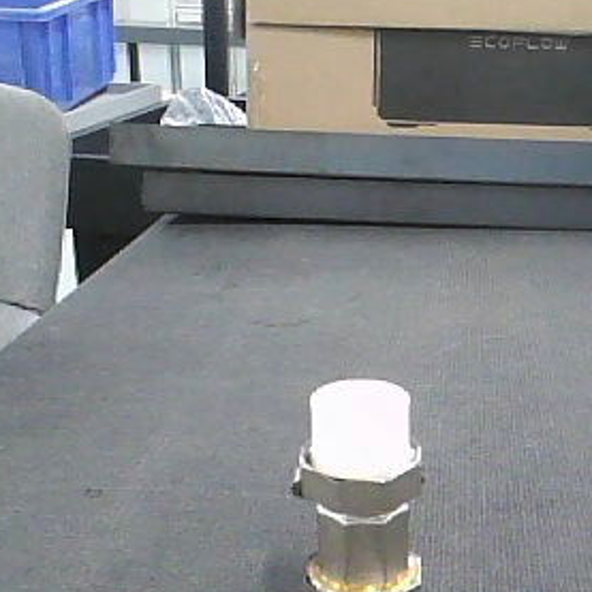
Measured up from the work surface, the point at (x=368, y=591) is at 1.8 centimetres.
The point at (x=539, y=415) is 0.0 centimetres above the work surface.
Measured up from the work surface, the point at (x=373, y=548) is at 3.9 centimetres.
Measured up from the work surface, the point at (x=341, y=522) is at 5.1 centimetres.
